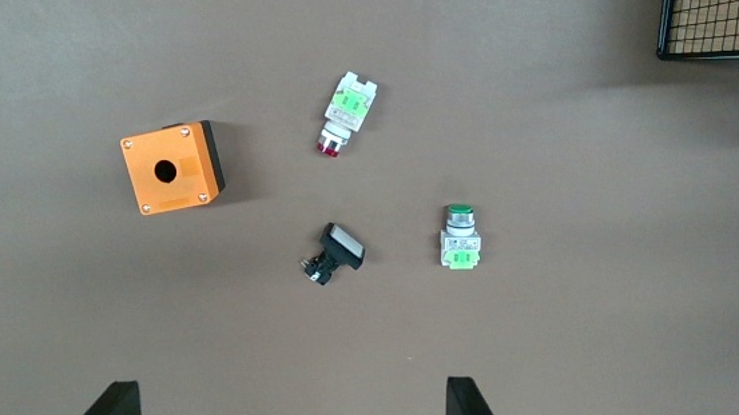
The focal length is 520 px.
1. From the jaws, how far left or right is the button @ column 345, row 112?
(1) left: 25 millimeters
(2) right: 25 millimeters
(2) right: 25 millimeters
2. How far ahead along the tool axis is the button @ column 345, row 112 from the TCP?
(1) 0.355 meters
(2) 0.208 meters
(1) 0.355 meters
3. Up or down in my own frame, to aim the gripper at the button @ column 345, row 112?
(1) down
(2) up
(2) up
